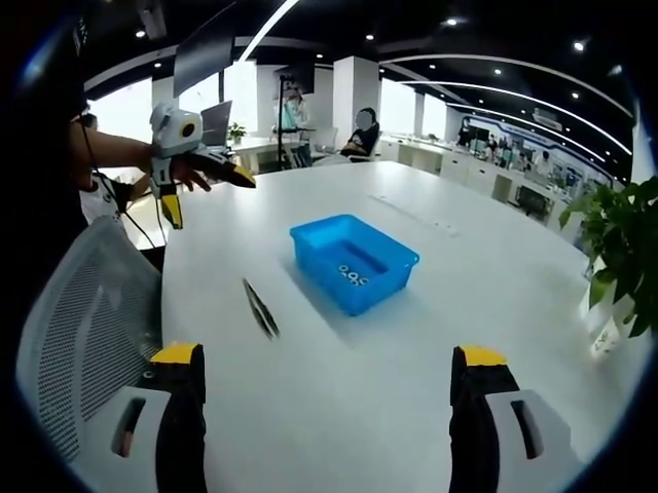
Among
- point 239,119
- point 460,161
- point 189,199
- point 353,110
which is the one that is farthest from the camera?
point 353,110

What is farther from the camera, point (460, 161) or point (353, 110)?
point (353, 110)

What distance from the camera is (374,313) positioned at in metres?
0.266

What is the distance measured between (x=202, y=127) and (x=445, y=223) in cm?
56.7

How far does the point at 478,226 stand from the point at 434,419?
21.00 inches

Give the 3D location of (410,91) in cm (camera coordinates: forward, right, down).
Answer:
(410.3, 200.1, -398.5)

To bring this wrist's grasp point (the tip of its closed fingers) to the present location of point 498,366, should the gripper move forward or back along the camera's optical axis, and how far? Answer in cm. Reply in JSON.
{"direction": "back", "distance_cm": 6.4}

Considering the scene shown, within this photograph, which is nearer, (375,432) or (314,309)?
(375,432)

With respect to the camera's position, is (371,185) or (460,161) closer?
(371,185)

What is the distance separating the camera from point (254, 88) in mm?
2963

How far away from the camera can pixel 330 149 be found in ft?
11.231

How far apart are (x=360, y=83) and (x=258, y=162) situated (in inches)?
110.14

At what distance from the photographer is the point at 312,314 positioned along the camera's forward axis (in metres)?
0.262

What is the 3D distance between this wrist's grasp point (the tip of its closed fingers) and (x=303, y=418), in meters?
0.098

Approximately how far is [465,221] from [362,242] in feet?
1.210

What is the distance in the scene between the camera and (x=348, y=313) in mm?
266

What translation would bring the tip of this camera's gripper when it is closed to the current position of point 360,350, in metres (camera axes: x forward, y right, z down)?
(0.094, 0.028, 0.048)

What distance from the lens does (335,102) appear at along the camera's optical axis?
376.2cm

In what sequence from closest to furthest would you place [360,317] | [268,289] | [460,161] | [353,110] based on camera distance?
1. [360,317]
2. [268,289]
3. [460,161]
4. [353,110]

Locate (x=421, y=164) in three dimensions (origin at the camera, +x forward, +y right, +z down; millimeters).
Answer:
(3048, 1429, -1366)

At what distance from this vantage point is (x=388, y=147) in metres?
3.154

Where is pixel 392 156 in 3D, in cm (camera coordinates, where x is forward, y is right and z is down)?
(312.3, 97.3, -149.6)

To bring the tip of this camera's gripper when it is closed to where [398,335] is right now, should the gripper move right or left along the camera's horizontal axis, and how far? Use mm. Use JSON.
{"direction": "right", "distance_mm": 76}

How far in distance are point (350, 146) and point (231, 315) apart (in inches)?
97.57

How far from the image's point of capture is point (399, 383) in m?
0.183

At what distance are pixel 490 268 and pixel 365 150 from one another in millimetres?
2246

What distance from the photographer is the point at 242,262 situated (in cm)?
34.7
